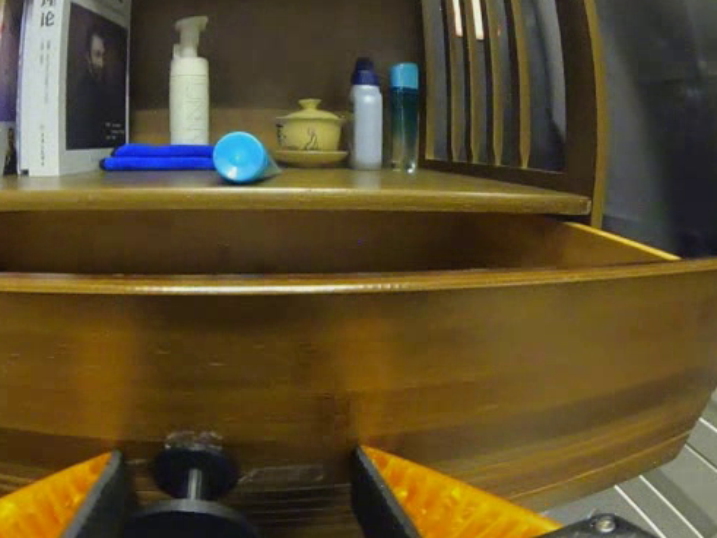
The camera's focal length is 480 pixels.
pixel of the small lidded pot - 310,130
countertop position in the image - 218,190
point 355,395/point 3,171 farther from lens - Point 3,171.
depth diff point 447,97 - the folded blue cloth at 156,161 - 11 cm.
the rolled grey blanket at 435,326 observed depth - Rolled grey blanket not found.
